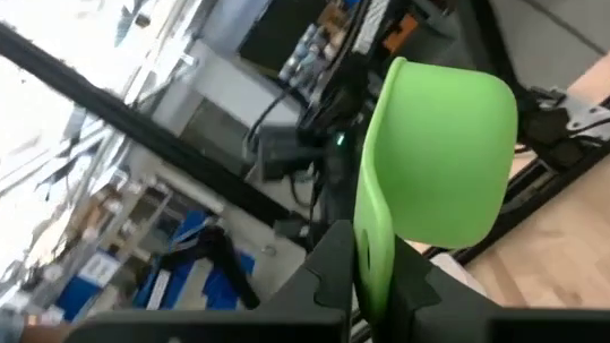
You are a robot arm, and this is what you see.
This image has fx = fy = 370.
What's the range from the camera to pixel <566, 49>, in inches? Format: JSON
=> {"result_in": 77.2}
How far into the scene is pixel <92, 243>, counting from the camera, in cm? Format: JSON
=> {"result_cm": 302.3}
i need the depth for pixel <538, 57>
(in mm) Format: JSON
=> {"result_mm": 2129}
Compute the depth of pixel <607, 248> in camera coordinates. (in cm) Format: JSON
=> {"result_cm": 43.5}
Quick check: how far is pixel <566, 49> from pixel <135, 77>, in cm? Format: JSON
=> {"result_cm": 426.5}
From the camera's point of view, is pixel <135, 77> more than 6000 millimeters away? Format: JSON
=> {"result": false}
